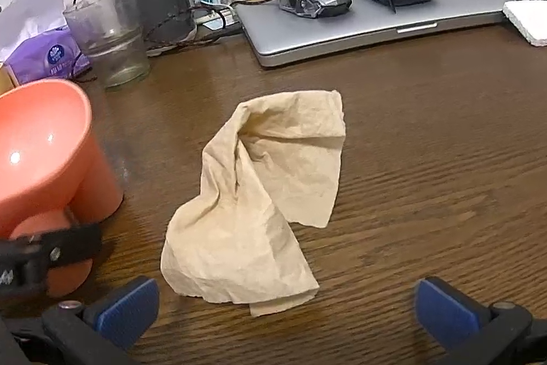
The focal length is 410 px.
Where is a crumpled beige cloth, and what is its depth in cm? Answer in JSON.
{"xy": [259, 217], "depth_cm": 17.3}
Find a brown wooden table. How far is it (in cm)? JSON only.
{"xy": [505, 196], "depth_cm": 20.4}
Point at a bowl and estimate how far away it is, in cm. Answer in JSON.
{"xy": [7, 163], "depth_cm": 24.8}
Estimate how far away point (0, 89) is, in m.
0.39
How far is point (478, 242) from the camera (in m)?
0.18
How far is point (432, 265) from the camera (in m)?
0.18
